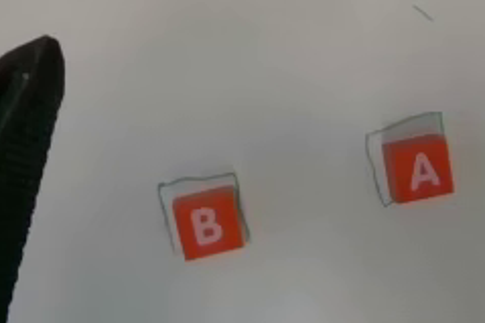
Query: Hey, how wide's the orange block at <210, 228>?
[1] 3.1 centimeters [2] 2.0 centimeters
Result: 1
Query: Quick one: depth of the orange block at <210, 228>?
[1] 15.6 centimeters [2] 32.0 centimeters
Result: 2
